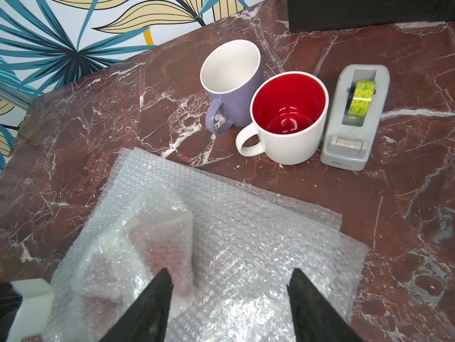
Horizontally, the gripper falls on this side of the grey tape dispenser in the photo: left
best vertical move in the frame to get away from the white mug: down
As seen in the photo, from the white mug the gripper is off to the left.
